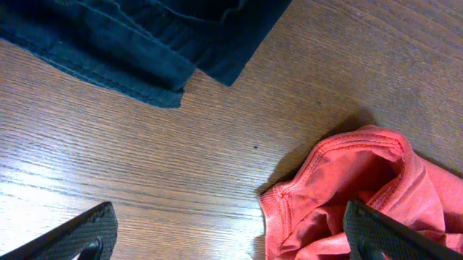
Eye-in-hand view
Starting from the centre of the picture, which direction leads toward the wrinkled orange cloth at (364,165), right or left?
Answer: Right.
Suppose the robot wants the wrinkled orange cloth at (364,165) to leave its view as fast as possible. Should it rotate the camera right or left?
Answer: Left.
